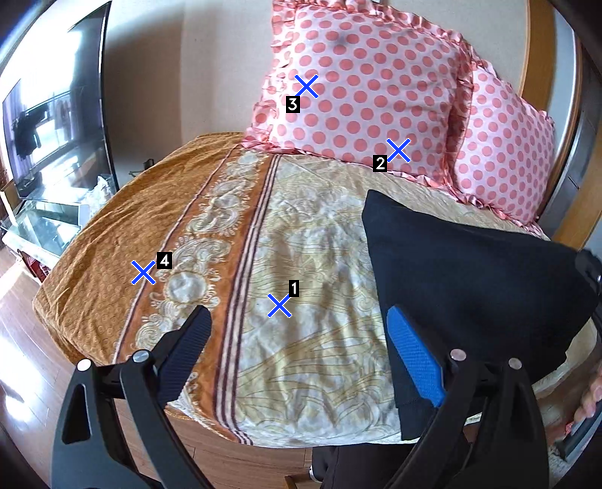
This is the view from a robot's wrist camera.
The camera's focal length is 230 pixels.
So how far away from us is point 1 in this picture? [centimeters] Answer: Roughly 19.9 centimeters.
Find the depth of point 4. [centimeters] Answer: It's about 20.2 centimeters away.
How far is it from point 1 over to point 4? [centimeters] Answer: Approximately 15.0 centimeters.
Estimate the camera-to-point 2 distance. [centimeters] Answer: 44.2 centimeters or so.
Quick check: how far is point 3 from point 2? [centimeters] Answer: My estimate is 24.0 centimeters.
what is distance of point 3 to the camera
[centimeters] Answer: That's 40.2 centimeters.
